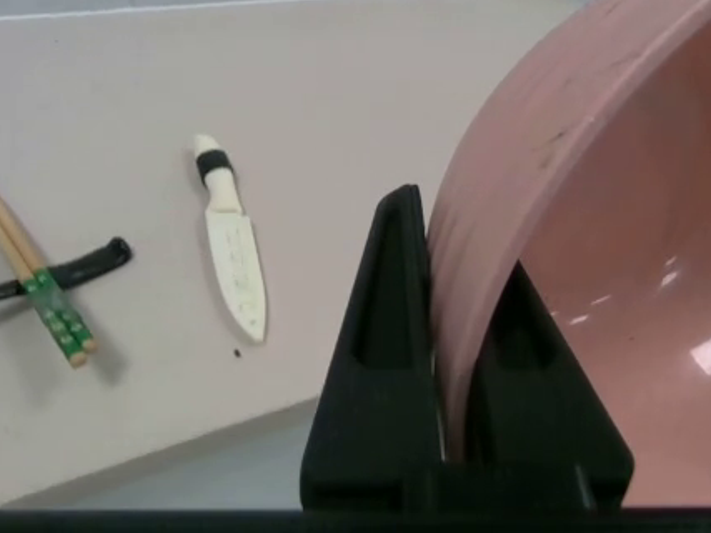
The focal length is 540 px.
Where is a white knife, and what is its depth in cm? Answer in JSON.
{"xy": [232, 239], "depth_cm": 34.9}
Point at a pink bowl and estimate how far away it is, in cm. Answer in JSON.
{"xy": [690, 165], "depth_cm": 14.4}
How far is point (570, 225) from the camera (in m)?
0.144
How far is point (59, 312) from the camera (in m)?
0.266
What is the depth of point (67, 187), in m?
0.393
